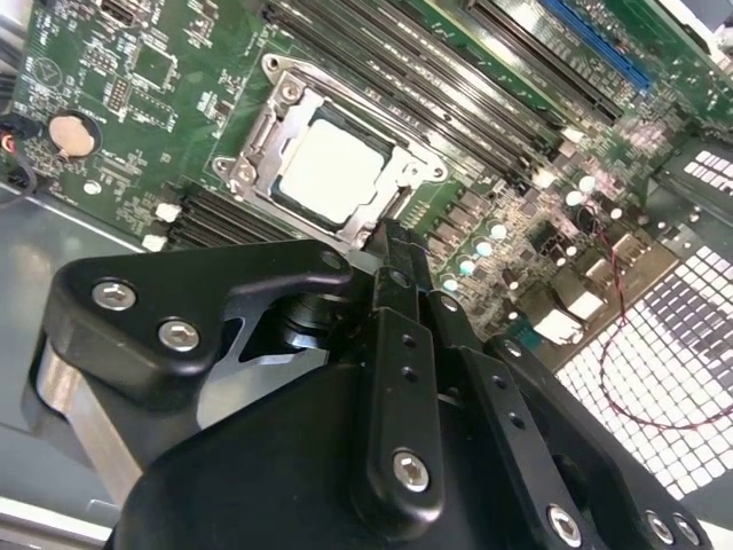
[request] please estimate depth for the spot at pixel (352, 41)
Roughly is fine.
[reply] 20 cm
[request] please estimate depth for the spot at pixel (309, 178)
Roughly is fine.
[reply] 22 cm
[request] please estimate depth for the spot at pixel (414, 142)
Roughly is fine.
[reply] 22 cm
